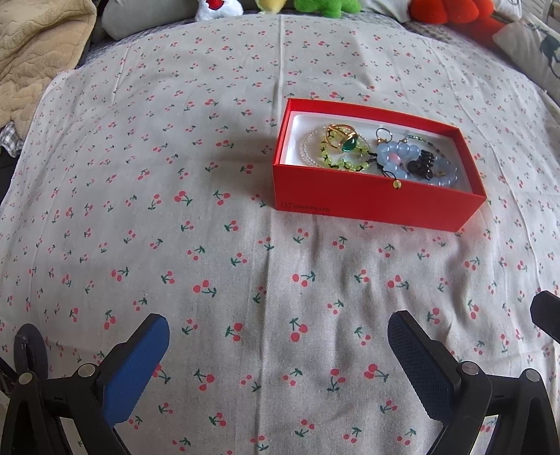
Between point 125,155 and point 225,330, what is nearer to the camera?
point 225,330

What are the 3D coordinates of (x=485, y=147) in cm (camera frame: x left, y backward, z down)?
(-28.0, -25.5, -12.1)

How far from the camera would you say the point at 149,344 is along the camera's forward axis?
86 mm

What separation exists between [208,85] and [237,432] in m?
0.397

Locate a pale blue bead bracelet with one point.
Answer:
(404,148)

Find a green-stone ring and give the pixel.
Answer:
(345, 139)

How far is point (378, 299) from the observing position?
0.187 meters

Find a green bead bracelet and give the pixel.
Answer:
[329, 161]

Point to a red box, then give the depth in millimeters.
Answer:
(370, 207), 202 millimeters

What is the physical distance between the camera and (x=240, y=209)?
0.219 meters

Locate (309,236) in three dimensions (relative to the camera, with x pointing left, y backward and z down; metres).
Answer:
(-0.024, -0.215, 0.000)

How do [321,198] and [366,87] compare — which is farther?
[366,87]

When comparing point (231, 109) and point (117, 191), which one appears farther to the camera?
point (231, 109)

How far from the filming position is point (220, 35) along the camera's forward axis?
345 mm

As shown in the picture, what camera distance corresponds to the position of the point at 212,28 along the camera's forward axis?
0.348 metres

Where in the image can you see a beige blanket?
(31,48)

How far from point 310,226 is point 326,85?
20.8cm

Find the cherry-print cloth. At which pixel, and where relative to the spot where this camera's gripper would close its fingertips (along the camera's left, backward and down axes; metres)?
(209,245), offset (0.057, -0.074, -0.027)

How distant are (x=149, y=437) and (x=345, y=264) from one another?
210mm

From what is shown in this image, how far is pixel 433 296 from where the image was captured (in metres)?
0.183

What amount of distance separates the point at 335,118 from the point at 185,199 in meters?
0.161

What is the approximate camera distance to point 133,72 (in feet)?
1.134

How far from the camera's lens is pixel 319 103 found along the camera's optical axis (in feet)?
0.722
